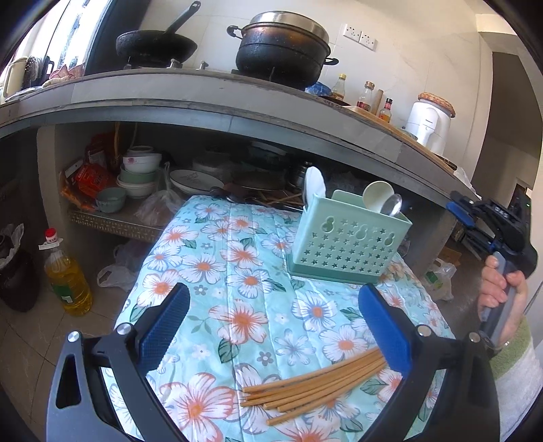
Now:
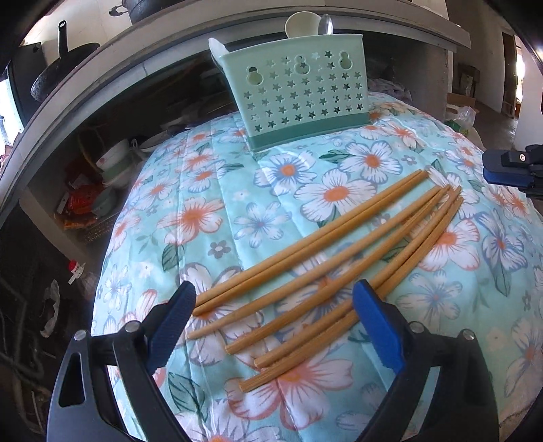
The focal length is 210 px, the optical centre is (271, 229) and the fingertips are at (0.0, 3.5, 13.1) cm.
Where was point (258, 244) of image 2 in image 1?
[293, 364]
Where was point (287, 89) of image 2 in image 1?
[342, 244]
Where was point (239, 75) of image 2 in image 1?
[318, 219]
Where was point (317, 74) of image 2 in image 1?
[367, 242]
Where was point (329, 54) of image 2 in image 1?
[383, 231]
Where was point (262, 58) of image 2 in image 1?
[342, 215]
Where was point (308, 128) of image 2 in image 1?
[336, 274]
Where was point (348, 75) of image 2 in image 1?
[384, 249]
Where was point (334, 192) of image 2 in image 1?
[345, 343]
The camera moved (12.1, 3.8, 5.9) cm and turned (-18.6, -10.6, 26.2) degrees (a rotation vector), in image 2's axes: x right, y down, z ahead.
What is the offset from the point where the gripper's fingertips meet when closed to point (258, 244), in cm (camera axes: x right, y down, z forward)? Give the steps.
Match in image 1: (293, 364)
Lens distortion: too large to triangulate
Estimated depth ≈ 15.9 cm
Right of the camera = (x - centre x) * depth / focal length = (258 - 271) * 15.9 / 210 = -1.0 cm
Down from the camera = (y - centre y) * depth / focal length = (244 - 229) * 15.9 / 210 = 1.1 cm
From the fingertips = (right, down, depth) - fingertips = (-1.0, 1.1, 15.9) - (0.0, 3.5, 13.1) = (-1.0, -2.4, 2.8) cm
Between the fingers? no
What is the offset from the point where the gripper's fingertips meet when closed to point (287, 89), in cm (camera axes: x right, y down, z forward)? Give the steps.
Match in image 1: (342, 244)
Lens distortion: noticeable, but triangulation still works here
With the camera's turn undone = (342, 244) rotated by (18.6, 10.6, -26.2) degrees = (376, 127)
Disparity in x = 376 - 287 = 89 px
Pixels from centre = 376 - 271 = 105 px
Depth = (focal length * move right - pixels from centre * move ahead) / disparity = (210 * 12.1 - 105 * 5.9) / 89 = (2541 - 619.5) / 89 = 1921.5 / 89 = 21.6 cm
Right of the camera ≈ 2.0 cm
Down from the camera ≈ -17.2 cm
From the fingertips = (right, down, depth) - fingertips = (2.0, -17.2, 21.6) - (0.0, 3.5, 13.1) = (2.0, -20.7, 8.5) cm
Between the fingers? no
